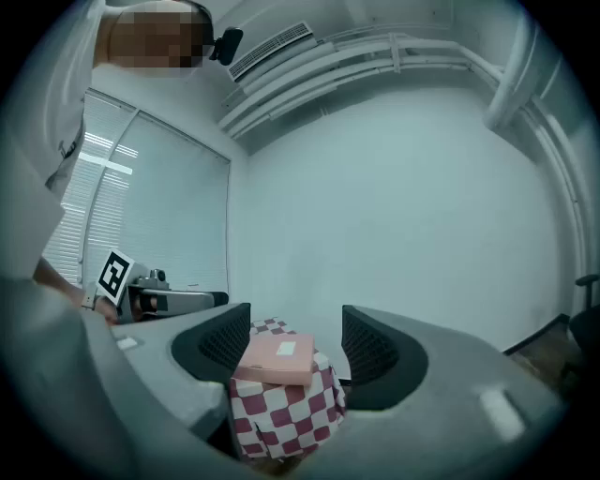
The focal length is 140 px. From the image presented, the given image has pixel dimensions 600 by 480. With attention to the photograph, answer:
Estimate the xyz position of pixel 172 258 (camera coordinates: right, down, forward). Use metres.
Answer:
(-0.874, 0.158, 0.791)

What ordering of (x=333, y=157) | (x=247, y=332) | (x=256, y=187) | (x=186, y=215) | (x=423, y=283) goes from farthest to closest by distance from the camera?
(x=256, y=187), (x=333, y=157), (x=186, y=215), (x=423, y=283), (x=247, y=332)

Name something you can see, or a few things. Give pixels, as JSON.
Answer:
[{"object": "folder", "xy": [277, 360]}]

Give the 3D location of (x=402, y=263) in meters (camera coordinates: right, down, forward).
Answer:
(0.713, 0.191, 0.817)

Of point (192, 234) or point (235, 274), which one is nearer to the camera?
point (192, 234)

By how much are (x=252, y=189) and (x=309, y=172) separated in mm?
740

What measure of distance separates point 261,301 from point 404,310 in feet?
4.148

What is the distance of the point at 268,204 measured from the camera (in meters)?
1.447

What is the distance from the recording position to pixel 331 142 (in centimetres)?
117.0

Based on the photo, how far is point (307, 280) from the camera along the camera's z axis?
1140 mm

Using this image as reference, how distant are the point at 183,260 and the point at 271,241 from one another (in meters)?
0.782

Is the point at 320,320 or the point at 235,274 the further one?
the point at 235,274

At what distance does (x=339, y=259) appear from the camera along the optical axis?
3.402 feet

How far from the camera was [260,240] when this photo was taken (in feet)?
4.740

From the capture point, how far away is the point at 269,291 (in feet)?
4.325

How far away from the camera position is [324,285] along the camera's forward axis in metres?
1.068

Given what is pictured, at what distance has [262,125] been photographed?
1723 mm

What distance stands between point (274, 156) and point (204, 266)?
136.1cm
